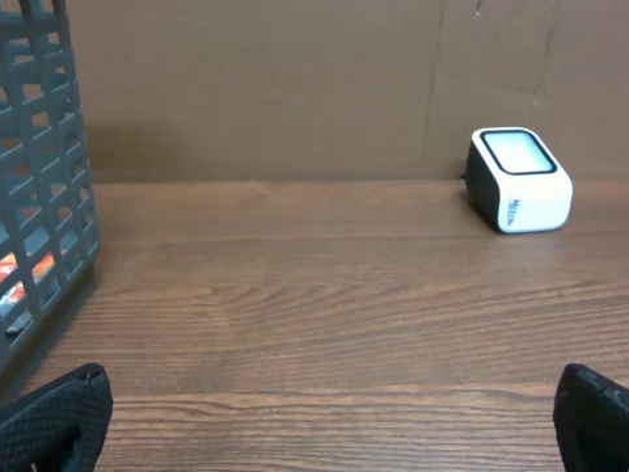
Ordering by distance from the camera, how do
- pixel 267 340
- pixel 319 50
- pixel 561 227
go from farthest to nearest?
pixel 319 50, pixel 561 227, pixel 267 340

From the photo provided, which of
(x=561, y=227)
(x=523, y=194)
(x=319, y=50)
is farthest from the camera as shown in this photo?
(x=319, y=50)

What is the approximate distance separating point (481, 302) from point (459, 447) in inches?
6.01

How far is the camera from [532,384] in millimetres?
299

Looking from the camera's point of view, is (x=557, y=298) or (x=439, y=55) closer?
(x=557, y=298)

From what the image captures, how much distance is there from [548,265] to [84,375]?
0.444m

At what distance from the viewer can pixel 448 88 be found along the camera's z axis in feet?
1.850

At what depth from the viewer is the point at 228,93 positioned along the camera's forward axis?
1.859ft

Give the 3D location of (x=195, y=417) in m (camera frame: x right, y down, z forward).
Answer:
(-0.078, 0.119, 0.280)

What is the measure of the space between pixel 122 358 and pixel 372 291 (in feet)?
0.706

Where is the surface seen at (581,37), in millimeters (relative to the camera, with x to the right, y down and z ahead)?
(342, -254, 532)

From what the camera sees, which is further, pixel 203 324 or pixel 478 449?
pixel 203 324

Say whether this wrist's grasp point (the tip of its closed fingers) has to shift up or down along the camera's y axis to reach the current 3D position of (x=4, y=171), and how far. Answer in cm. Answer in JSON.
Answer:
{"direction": "up", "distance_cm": 7.1}

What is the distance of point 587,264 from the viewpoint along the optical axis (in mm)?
429

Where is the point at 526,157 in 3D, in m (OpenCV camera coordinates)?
(0.246, -0.091, 0.486)

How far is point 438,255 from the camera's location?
0.446m

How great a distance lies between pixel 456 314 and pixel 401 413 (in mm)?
118

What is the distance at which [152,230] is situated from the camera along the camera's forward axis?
1.627ft

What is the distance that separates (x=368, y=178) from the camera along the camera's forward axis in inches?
24.64

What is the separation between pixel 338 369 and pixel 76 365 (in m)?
0.196

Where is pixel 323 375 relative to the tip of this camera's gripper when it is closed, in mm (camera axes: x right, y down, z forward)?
(5, 68, 215)

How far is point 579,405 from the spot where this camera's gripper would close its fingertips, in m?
0.052

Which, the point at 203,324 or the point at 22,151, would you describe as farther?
the point at 203,324

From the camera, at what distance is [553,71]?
0.553 meters

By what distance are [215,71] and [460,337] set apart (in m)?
0.438

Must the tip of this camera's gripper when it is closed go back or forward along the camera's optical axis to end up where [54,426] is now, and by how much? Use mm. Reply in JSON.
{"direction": "back", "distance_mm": 18}

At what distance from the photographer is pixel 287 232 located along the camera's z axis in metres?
0.491
